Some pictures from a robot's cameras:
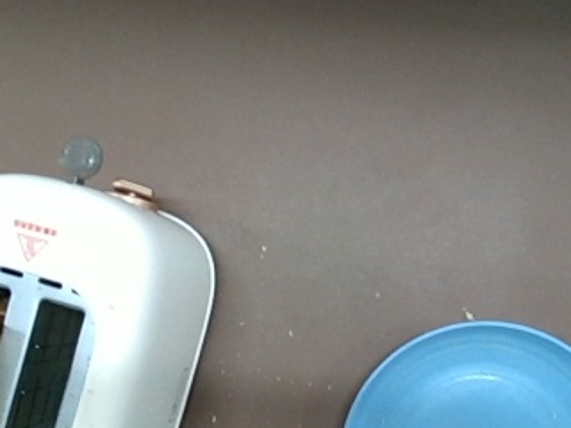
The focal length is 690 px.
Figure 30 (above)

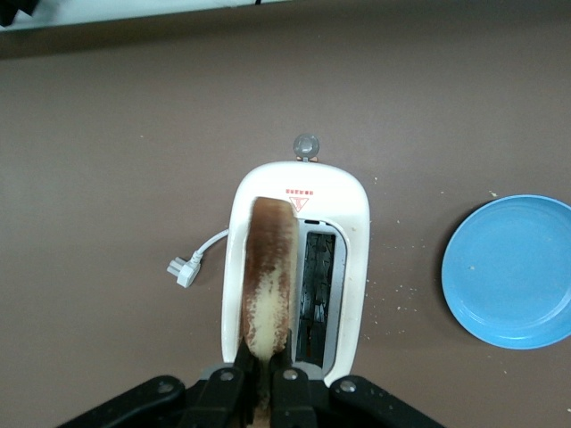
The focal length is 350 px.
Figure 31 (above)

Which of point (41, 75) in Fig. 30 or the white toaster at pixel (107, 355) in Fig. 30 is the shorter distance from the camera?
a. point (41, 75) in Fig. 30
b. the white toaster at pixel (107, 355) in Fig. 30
b
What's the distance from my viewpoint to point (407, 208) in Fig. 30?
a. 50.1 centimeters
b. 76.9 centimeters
a
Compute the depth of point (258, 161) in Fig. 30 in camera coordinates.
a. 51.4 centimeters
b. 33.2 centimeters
a
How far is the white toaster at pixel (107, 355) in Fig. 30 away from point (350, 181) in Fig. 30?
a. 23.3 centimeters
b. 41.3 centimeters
a
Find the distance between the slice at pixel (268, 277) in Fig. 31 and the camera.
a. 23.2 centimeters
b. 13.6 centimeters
b
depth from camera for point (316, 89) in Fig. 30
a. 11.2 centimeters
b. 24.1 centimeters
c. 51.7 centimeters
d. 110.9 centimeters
c
